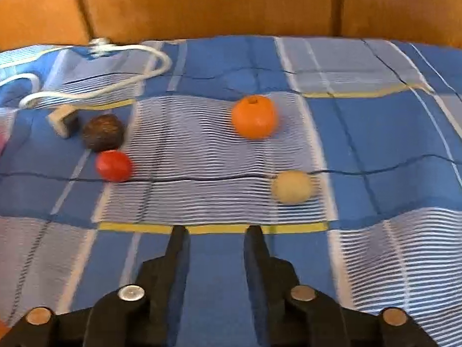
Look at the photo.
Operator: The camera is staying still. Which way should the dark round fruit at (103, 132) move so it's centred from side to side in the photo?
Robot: right
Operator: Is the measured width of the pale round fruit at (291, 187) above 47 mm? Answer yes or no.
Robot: no
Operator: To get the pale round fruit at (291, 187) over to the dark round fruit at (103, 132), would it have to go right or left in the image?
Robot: left
